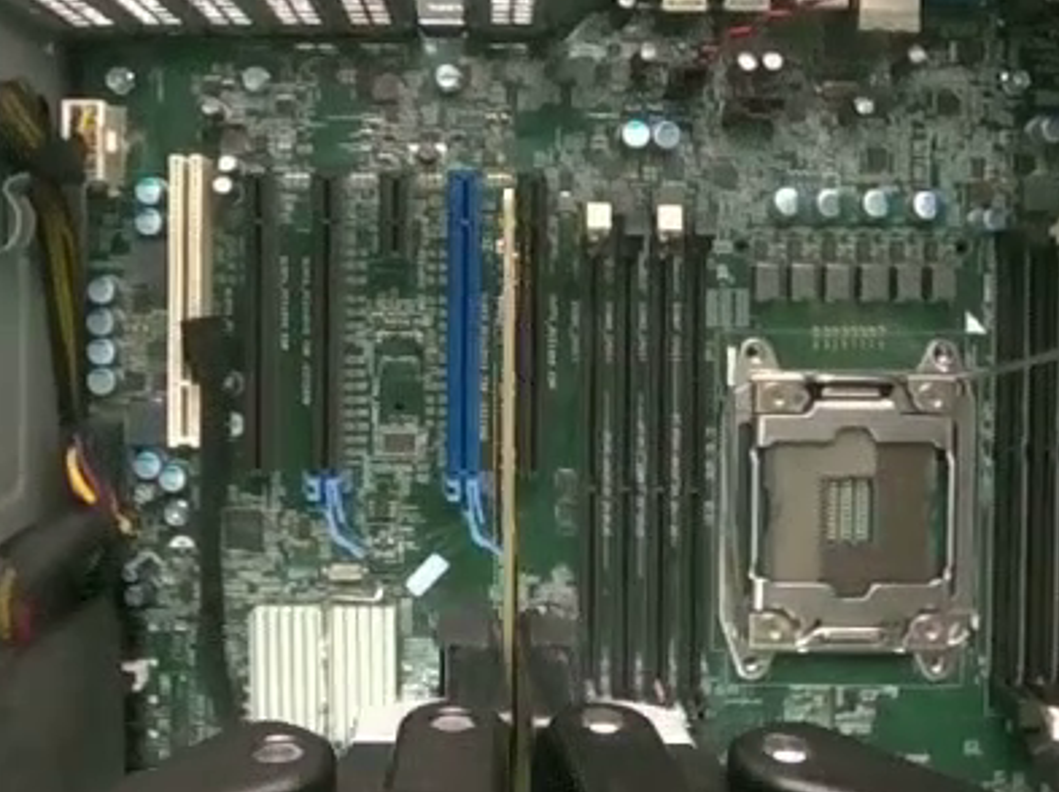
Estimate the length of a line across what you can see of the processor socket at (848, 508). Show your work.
Physical span ≈ 8.4 cm
Edges: (848, 373), (848, 653)
Span in the image = 653 − 373 = 280 px
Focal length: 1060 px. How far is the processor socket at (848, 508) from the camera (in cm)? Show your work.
Depth = focal length × physical span ÷ span in the image = 1060 × 8.4 ÷ 280 = 31.8 cm
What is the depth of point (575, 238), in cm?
32.4
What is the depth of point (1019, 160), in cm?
32.1
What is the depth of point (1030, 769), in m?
0.322
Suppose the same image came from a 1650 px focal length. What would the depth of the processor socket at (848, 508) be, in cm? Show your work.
Depth = focal length × physical span ÷ span in the image = 1650 × 8.4 ÷ 280 = 49.5 cm
